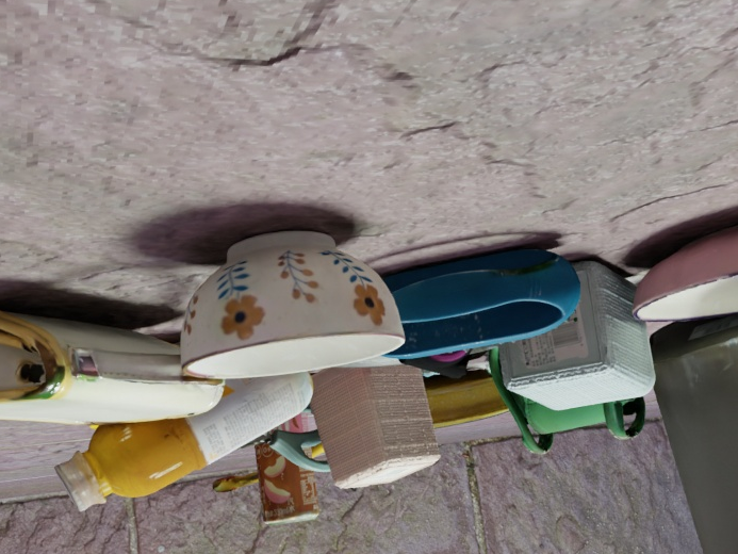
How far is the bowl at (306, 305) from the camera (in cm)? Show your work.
Edge pixels: (179, 341), (400, 314)
Real span parallel to the image plane ≈ 11.4 cm
Span in pixels = √((400 - 179)² + (341 - 314)²) = 223 px
Focal length ≈ 980 px
Depth = focal length × real span / span in pixels = 980 × 11.4 / 223 = 50.1 cm
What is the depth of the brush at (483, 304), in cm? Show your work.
Edge pixels: (399, 316), (580, 283)
Real span parallel to the image plane ≈ 11.1 cm
Span in pixels = √((580 - 399)² + (316 - 283)²) = 184 px
Depth = focal length × real span / span in pixels = 980 × 11.1 / 184 = 59.1 cm
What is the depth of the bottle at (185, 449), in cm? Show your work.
Edge pixels: (62, 482), (312, 395)
Real span parallel to the image plane ≈ 19.5 cm
Span in pixels = √((312 - 62)² + (482 - 395)²) = 265 px
Depth = focal length × real span / span in pixels = 980 × 19.5 / 265 = 72.1 cm
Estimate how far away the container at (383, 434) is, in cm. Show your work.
Edge pixels: (361, 367), (387, 483)
Real span parallel to the image plane ≈ 11.4 cm
Span in pixels = √((387 - 361)² + (483 - 367)²) = 119 px
Depth = focal length × real span / span in pixels = 980 × 11.4 / 119 = 93.9 cm
